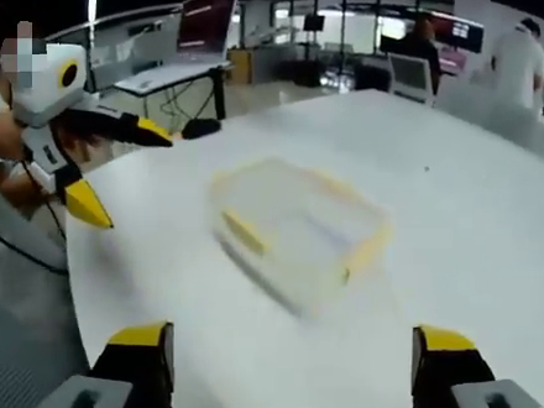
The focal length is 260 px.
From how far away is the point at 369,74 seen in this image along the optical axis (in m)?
3.811

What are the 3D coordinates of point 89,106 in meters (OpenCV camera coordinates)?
(-0.196, -0.105, 0.216)

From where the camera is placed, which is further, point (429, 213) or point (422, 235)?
point (429, 213)

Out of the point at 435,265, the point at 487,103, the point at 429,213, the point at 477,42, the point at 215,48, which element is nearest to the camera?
the point at 435,265

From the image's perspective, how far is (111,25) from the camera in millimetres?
3506

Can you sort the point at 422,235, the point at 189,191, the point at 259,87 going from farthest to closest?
the point at 259,87 > the point at 189,191 > the point at 422,235

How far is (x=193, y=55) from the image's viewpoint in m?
0.715

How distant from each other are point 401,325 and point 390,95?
1.044 metres

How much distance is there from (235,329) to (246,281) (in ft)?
0.182

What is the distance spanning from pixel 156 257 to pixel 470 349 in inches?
12.03

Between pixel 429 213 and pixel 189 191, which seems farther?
pixel 189 191

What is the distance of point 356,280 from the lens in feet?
0.824

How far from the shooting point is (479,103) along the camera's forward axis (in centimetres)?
73.2

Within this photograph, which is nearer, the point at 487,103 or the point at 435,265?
the point at 435,265

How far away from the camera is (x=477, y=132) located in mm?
667

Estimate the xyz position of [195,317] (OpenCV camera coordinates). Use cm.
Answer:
(-7.3, 10.6, 22.3)

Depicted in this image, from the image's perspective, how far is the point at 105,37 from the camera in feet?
11.743

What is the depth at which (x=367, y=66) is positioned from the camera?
3.790 metres

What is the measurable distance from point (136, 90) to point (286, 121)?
0.388m

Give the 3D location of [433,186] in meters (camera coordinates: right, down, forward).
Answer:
(0.277, -0.033, 0.390)

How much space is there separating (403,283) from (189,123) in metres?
0.562

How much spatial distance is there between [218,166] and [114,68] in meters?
5.294

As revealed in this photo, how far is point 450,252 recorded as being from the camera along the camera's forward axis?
0.879 feet
